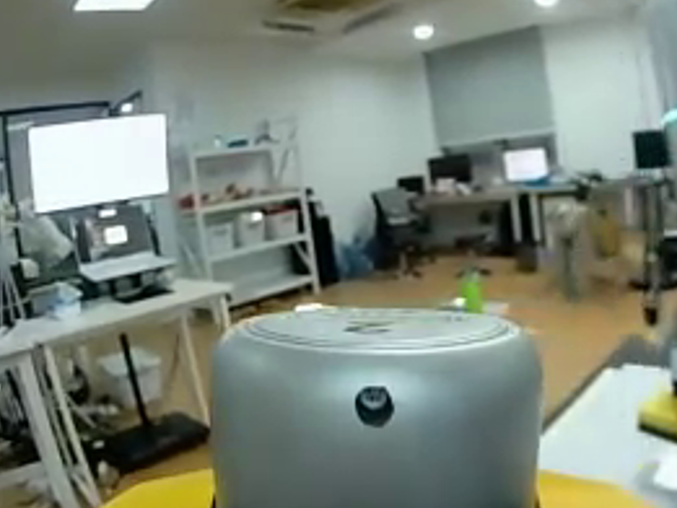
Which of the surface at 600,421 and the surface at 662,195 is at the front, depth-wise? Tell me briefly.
The surface at 600,421 is closer.
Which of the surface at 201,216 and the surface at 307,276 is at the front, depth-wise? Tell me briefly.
The surface at 201,216 is closer.
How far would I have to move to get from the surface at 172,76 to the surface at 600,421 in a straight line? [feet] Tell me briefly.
I get 16.2ft.
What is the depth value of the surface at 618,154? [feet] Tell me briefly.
Depth: 15.1ft.
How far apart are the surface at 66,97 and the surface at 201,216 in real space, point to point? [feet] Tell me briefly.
The distance is about 7.2ft.
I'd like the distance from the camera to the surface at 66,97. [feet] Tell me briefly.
The surface at 66,97 sits about 16.5ft away.
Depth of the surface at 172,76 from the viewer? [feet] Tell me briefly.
Around 15.7ft.
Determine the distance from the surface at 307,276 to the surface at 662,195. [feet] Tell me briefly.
It comes to 11.2ft.
